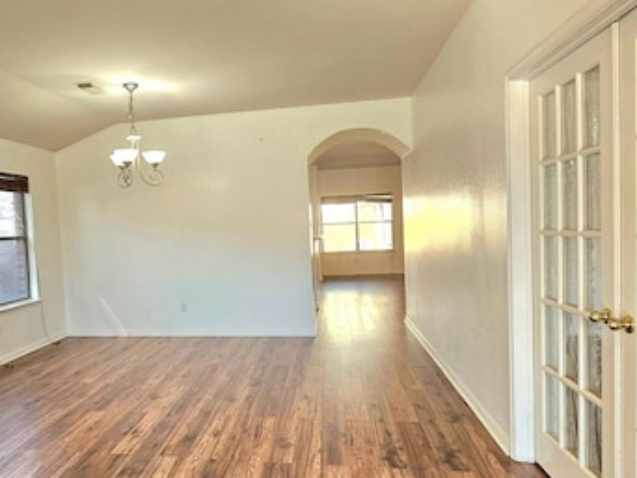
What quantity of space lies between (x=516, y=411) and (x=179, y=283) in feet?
14.7

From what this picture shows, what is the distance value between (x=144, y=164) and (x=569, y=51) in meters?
5.21

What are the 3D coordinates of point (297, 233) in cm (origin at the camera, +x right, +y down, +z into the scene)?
(-31, -6, 638)

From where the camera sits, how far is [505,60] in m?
2.99

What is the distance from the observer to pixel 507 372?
3.08 metres

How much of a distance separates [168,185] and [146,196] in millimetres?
332

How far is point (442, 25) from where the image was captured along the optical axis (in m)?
3.91

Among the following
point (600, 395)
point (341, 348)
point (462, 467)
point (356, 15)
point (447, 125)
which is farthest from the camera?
point (341, 348)

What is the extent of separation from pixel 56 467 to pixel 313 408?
183 cm

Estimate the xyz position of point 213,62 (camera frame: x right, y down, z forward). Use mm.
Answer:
(-897, -1455, 4277)

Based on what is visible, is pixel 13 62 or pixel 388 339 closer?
pixel 13 62

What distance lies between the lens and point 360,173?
12717 mm

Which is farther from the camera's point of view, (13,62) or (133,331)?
(133,331)

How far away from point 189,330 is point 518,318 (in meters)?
4.48

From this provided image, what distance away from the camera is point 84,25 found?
3.22m

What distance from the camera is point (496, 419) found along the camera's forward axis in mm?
3344

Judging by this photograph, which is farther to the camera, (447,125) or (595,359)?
(447,125)

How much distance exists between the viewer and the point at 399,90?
5.86 metres

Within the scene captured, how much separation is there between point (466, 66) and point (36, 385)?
435cm

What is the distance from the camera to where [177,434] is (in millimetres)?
3349

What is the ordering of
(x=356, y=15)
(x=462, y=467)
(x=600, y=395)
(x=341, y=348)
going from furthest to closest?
1. (x=341, y=348)
2. (x=356, y=15)
3. (x=462, y=467)
4. (x=600, y=395)

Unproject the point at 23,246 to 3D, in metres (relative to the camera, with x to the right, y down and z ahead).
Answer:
(-3.57, 0.09, 5.82)

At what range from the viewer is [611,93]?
212 cm
